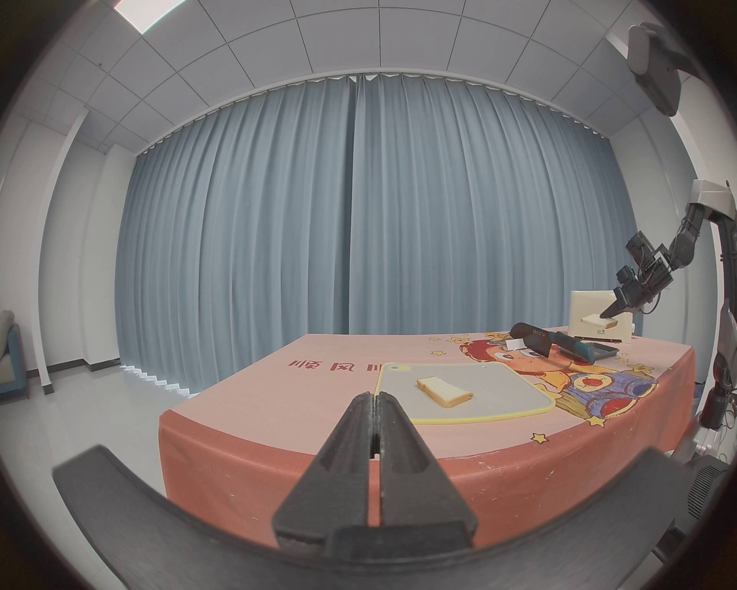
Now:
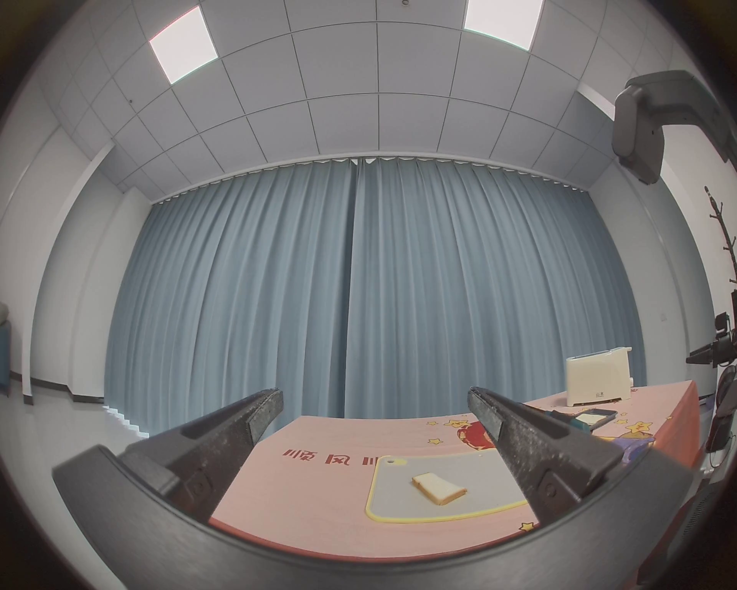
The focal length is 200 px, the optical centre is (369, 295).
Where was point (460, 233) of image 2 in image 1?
[470, 157]
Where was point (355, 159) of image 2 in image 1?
[353, 76]
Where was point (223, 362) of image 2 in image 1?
[228, 296]
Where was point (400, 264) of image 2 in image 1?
[404, 185]
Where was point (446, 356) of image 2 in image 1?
[449, 281]
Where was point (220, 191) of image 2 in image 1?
[206, 125]
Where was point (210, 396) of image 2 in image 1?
[219, 332]
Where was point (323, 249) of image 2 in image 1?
[322, 171]
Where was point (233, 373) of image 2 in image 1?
[239, 305]
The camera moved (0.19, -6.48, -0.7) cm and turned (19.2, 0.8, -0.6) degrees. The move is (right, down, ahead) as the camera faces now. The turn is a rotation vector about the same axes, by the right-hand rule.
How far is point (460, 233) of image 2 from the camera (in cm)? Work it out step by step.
In image 1: (470, 157)
Lens distortion: too large to triangulate
Depth ~ 146.6 cm
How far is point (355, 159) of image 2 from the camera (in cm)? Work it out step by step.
In image 1: (353, 76)
Lens distortion: too large to triangulate
Depth ~ 183.1 cm
